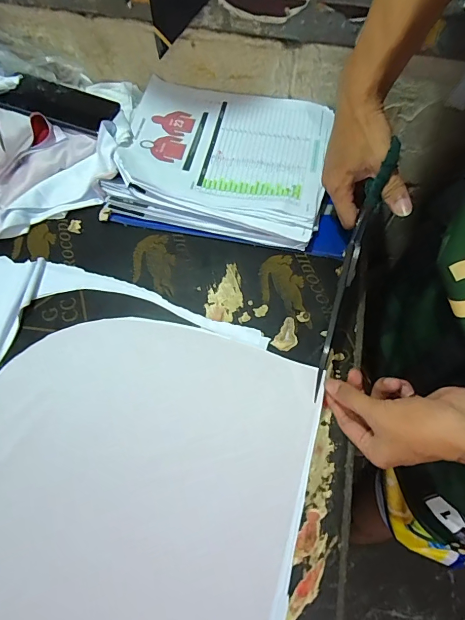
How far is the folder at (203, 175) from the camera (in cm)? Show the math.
Opposite edges: (112, 157), (324, 195)
True size ~ 30.6 cm
Size in the image = sqrt((324 - 112)**2 + (195 - 157)**2) = 215 px
Focal length ~ 370 px
Distance from the camera = focal length * true size / size in the image = 370 * 30.6 / 215 = 52.7 cm
